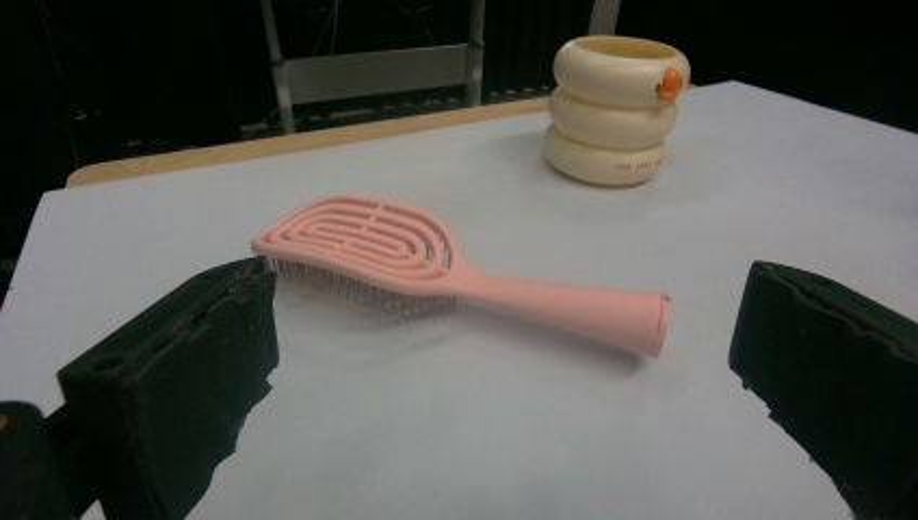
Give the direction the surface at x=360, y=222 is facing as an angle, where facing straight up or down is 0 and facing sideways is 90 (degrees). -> 5 deg.
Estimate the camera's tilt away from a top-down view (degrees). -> 54 deg.
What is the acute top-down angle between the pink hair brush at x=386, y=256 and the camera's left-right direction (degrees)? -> 21 deg.
